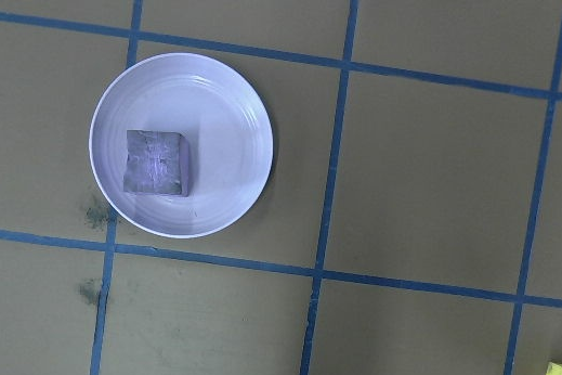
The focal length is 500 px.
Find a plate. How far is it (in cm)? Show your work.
Location: (188, 94)
Edges: (180, 53), (180, 237)
Size in pixels = 237 - 53 = 184 px
True size ~ 19.9 cm
Depth = focal length * true size / size in pixels = 500 * 19.9 / 184 = 54.1 cm
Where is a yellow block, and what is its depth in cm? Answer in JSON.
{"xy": [557, 373], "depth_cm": 56.3}
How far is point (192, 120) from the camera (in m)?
0.564
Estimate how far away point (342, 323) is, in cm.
58.4
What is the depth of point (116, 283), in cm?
57.4
